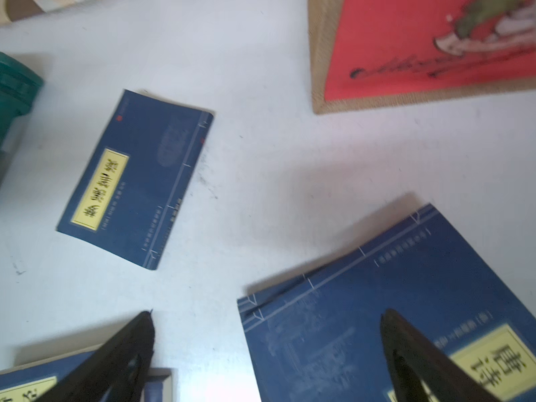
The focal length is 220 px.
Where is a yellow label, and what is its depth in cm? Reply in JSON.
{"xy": [101, 187], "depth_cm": 28.8}
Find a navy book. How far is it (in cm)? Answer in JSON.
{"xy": [416, 271], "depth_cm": 17.4}
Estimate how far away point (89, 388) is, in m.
0.062
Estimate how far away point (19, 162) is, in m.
0.359
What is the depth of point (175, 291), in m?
0.244
